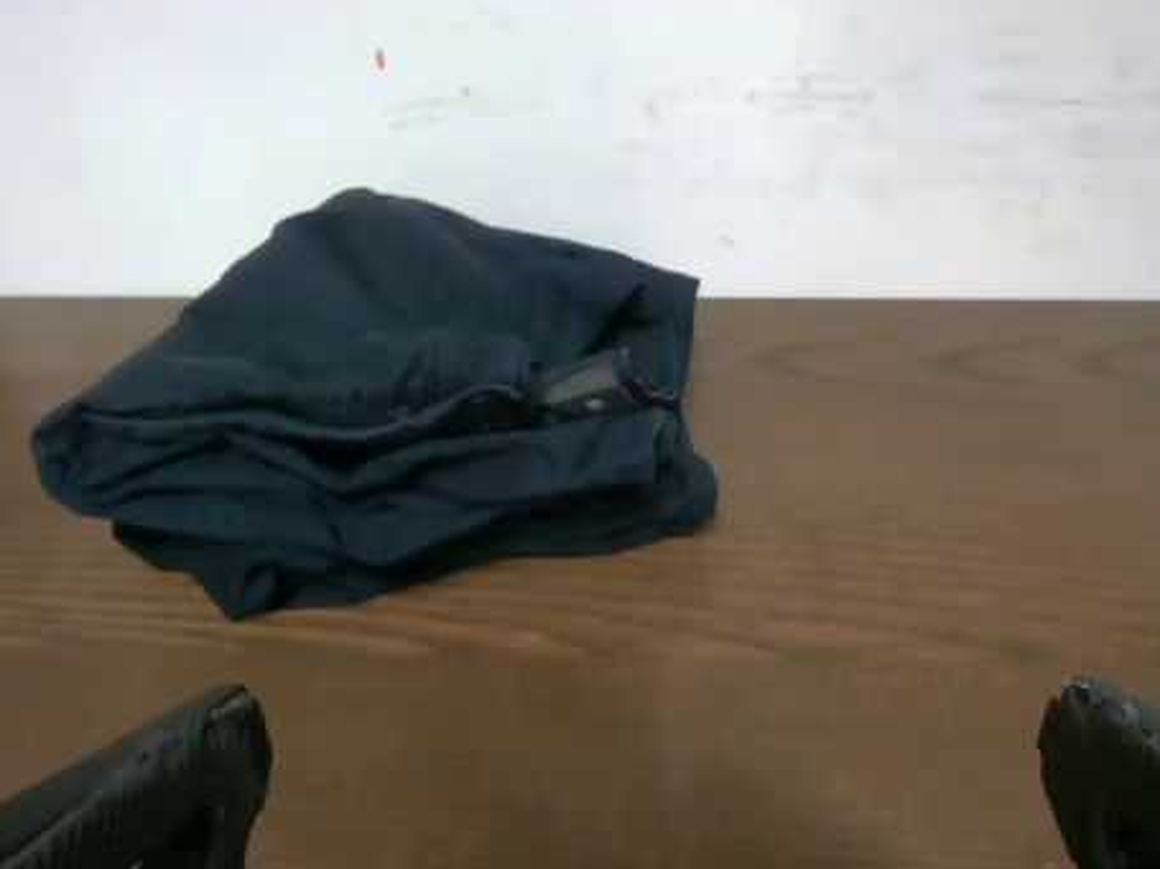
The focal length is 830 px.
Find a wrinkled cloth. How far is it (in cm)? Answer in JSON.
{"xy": [388, 421], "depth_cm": 31.7}
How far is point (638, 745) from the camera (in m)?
0.289
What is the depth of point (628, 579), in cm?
36.1
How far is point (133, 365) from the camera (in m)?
0.334
